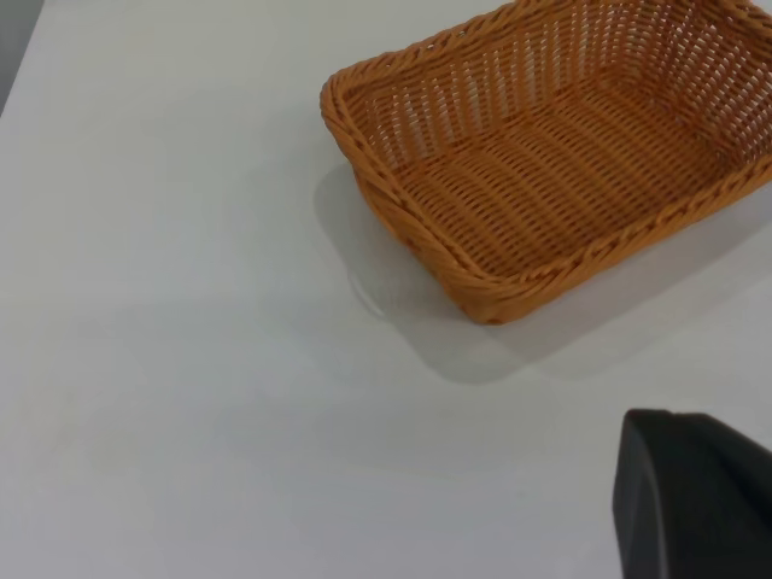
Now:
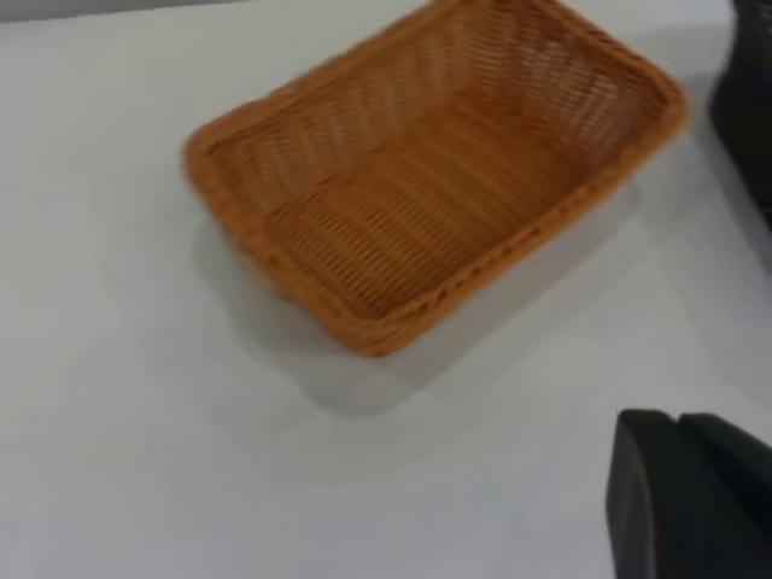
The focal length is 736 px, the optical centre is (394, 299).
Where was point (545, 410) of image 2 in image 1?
[667, 404]
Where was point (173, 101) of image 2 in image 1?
[308, 53]
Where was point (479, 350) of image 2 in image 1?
[599, 333]
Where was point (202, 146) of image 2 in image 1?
[340, 89]
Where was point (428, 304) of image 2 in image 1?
[558, 273]
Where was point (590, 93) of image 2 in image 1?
[748, 82]
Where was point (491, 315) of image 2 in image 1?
[615, 299]
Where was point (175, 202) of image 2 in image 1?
[301, 150]
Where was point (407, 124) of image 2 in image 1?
[544, 96]
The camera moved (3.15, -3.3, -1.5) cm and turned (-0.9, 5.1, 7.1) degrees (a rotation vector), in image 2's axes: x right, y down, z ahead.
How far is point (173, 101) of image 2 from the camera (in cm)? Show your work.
In image 1: (308, 53)
Lens distortion: small
With the camera's turn undone = (308, 53) rotated by (0.9, -5.1, -7.1) degrees = (209, 53)
Parallax in y = 53 - 101 = -48 px
Pixels from centre = 53 - 299 = -246 px
Depth = (focal length * move down - pixels from centre * move ahead) / parallax = (736 * (-3.3) - (-246) * (-1.5)) / (-48) = (-2428.8 - 369) / (-48) = -2797.8 / (-48) = 58.3 cm
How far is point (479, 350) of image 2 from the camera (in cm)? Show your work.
In image 1: (599, 333)
Lens distortion: small
With the camera's turn undone = (599, 333) rotated by (0.9, -5.1, -7.1) degrees = (532, 300)
Parallax in x = 532 - 479 = 53 px
Pixels from centre = 532 - 394 = 138 px
Depth = (focal length * move right - pixels from centre * move ahead) / parallax = (736 * 3.15 - 138 * (-1.5)) / 53 = (2318.4 - (-207)) / 53 = 2525.4 / 53 = 47.6 cm
